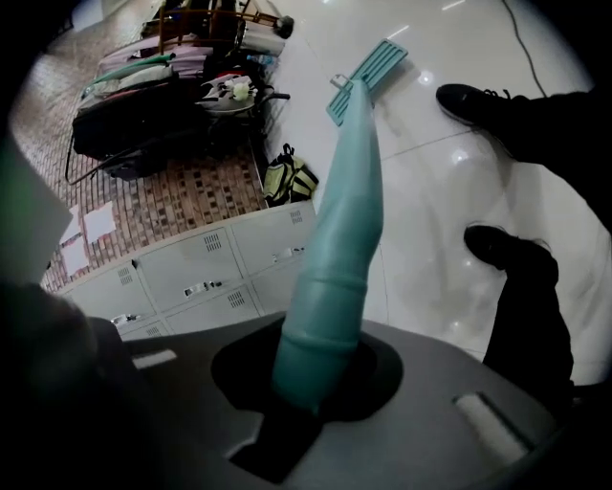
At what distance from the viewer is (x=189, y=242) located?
499mm

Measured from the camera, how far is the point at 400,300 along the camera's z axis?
515mm

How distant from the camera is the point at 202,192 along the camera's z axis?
2.725ft

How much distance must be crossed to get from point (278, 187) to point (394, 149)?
1.859ft

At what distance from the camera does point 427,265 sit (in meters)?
0.400

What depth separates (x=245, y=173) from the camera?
98.6cm

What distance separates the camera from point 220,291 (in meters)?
0.561

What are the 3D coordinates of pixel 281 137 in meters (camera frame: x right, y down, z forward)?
(-0.173, -0.697, 0.826)

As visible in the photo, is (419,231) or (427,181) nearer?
(427,181)

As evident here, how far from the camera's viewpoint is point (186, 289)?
0.486 metres

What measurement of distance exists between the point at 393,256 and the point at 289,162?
0.728 meters

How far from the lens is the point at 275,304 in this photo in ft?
2.293

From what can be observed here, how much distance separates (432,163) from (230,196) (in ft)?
3.638

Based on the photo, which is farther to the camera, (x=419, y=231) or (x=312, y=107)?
(x=312, y=107)

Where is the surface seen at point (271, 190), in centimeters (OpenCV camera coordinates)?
(-21.9, -30.9, 82.2)

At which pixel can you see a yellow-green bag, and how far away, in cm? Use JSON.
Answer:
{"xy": [292, 180], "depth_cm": 71.3}

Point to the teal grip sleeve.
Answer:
[336, 258]

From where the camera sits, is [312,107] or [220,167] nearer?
[312,107]

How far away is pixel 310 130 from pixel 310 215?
0.458 m
